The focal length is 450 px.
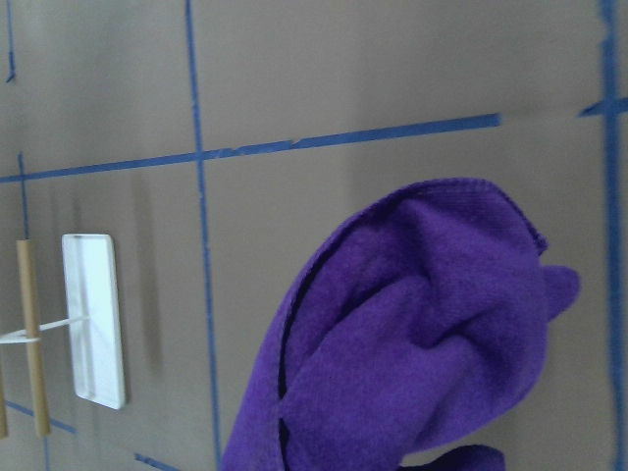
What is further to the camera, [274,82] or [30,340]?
[30,340]

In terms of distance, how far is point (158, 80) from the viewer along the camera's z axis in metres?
0.548

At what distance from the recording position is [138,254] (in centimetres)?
59.2

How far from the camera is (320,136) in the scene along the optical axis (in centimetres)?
43.4

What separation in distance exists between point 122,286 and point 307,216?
317 mm

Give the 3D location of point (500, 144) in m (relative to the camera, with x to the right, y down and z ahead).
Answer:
(0.143, -0.069, 0.349)

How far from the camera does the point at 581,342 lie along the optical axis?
0.330 m

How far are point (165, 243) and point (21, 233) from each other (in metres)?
0.358

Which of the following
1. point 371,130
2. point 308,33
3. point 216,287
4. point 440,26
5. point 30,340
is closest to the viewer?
point 440,26

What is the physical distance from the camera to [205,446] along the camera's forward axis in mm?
552

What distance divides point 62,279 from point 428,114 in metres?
0.601

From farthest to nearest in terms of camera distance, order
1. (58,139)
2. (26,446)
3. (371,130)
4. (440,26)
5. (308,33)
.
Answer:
(26,446) → (58,139) → (308,33) → (371,130) → (440,26)

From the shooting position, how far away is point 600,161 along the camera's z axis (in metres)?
0.316

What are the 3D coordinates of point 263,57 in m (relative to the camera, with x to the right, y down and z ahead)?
(-0.053, -0.180, 0.462)

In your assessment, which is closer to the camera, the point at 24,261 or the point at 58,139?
the point at 24,261

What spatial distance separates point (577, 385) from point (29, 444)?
871 millimetres

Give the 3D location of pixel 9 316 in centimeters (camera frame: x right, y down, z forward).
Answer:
(-54.0, 14.5, 79.7)

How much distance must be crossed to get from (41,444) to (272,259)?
2.002 ft

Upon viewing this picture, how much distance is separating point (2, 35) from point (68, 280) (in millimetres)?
422

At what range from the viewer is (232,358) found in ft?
1.695

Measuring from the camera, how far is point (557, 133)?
1.077ft

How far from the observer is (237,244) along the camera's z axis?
19.66 inches

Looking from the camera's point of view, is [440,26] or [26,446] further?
[26,446]
